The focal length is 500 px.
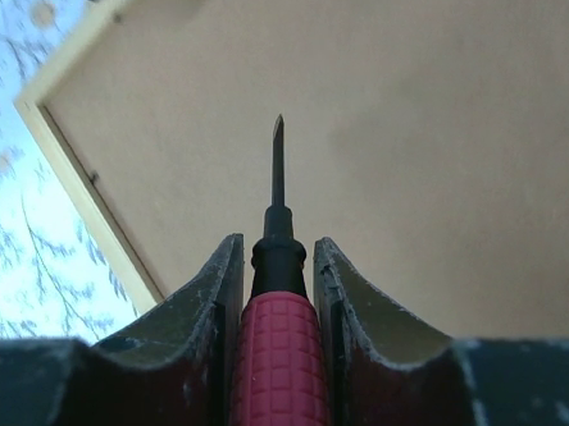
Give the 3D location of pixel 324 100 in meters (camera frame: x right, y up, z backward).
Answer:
(0.020, 0.057, -0.250)

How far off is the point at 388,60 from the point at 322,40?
3.6cm

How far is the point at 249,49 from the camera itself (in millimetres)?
262

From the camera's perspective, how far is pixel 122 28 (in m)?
0.291

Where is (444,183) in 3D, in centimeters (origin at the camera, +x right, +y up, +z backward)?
(7.4, 1.4, -23.2)

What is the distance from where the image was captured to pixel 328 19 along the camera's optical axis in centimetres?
24.5

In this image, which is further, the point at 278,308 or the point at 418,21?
the point at 418,21

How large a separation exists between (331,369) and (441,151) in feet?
0.677

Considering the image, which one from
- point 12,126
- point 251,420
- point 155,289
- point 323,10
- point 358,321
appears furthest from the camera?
point 12,126

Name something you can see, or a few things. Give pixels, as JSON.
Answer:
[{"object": "thin black shaft", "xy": [278, 178]}]

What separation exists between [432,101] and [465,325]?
0.105 meters

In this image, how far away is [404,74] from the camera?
23.4 centimetres

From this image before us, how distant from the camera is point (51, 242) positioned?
33.7 cm

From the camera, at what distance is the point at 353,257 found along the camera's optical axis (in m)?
0.252

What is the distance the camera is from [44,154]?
0.315 m

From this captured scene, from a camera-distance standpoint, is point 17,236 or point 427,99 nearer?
point 427,99

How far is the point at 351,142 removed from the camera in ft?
0.809

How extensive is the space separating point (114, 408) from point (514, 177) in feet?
0.726
